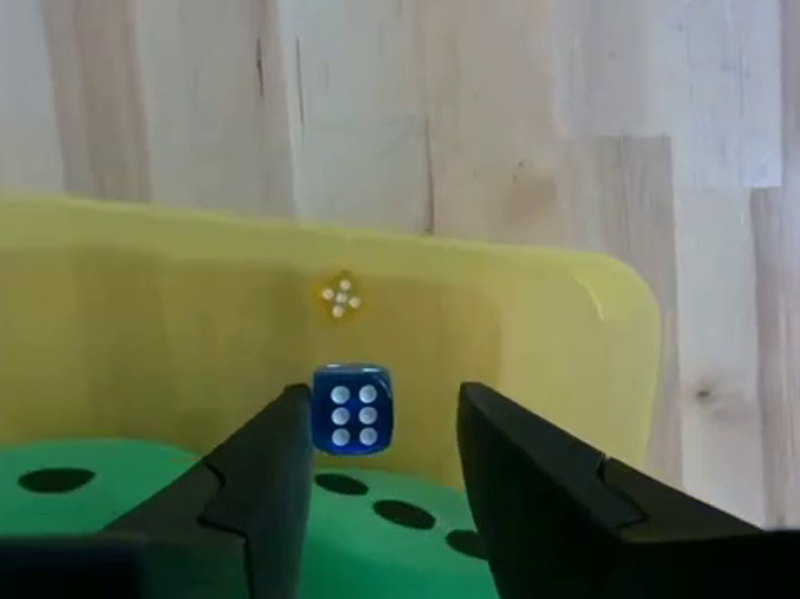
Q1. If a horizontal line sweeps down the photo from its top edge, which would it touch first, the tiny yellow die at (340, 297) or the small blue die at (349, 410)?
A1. the tiny yellow die

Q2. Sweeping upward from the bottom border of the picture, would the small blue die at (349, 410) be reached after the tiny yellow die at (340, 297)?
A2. no

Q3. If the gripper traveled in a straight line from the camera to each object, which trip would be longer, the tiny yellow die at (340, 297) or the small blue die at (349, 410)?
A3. the tiny yellow die

